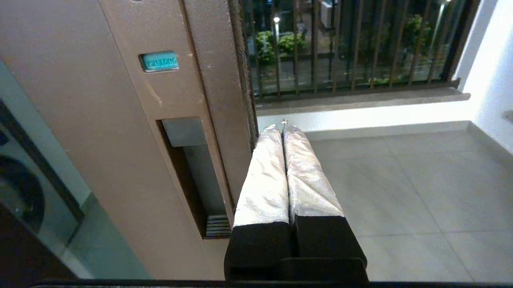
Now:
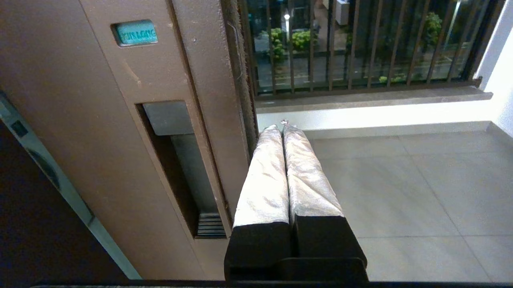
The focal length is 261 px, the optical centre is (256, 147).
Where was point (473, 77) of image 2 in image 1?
[452, 79]
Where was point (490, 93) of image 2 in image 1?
[468, 94]
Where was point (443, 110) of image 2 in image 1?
[425, 111]
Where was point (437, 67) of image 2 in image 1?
[417, 68]
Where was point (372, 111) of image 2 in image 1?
[357, 112]
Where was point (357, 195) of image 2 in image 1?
[342, 196]
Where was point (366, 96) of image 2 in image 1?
[351, 97]
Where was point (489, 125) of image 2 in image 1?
[469, 124]
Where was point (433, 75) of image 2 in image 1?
[414, 76]
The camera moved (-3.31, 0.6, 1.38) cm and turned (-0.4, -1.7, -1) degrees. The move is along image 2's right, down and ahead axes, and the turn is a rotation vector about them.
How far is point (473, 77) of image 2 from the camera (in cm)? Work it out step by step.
Same point in image 1: (452, 79)
Lens distortion: small
With the camera's turn undone = (452, 79) rotated by (0.4, 1.7, 1) degrees = (466, 79)
Shift in x = 466 − 473 = -7 px, too small to triangulate
Depth by eye ≈ 163.6 cm
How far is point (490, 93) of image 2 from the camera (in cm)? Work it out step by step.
Same point in image 1: (468, 94)
Lens distortion: small
With the camera's turn undone = (468, 94) rotated by (0.4, 1.7, 1) degrees = (482, 95)
Shift in x = 482 − 490 = -8 px, too small to triangulate
Depth by eye ≈ 157.1 cm
